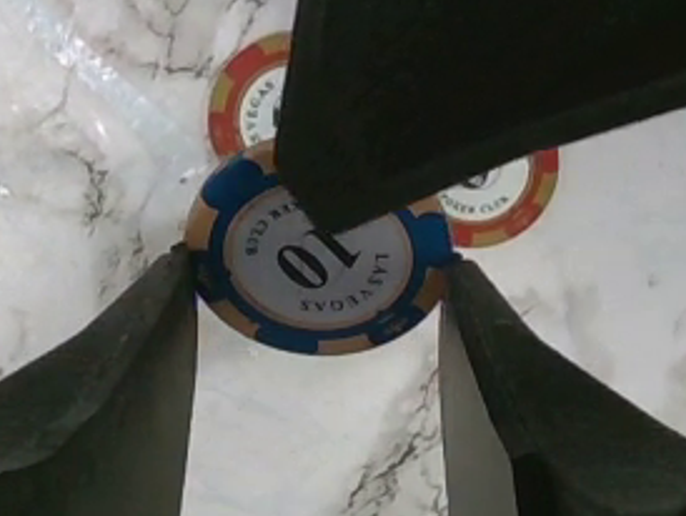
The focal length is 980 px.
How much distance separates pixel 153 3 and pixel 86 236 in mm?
59

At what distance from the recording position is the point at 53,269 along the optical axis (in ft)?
0.792

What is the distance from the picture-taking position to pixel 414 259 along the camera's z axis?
146mm

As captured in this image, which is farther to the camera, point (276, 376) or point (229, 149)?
point (276, 376)

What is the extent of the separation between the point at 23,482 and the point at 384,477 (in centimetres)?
19.7

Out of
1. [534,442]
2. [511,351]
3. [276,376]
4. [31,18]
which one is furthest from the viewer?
[276,376]

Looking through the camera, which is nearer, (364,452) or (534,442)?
(534,442)

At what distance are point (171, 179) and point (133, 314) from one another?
0.120 meters

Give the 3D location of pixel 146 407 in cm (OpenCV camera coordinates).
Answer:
(-2.1, 1.5, 10.5)

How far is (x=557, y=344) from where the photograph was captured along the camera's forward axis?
0.821 ft

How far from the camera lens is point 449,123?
0.346 ft

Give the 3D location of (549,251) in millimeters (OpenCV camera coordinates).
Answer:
(51, -2, 242)

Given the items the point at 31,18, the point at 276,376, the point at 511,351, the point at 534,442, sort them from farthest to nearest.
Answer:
the point at 276,376 → the point at 31,18 → the point at 511,351 → the point at 534,442

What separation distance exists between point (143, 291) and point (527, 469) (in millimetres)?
69

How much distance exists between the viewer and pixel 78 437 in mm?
84

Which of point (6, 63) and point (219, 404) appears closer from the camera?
point (6, 63)

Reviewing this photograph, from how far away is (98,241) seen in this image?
239 millimetres

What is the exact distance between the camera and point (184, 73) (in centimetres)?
22.7

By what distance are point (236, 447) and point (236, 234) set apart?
12.5 centimetres

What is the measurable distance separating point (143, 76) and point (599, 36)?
152mm

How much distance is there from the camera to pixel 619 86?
0.094 m

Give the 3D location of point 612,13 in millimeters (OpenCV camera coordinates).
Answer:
(26, -24, 93)

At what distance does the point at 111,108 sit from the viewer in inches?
9.01
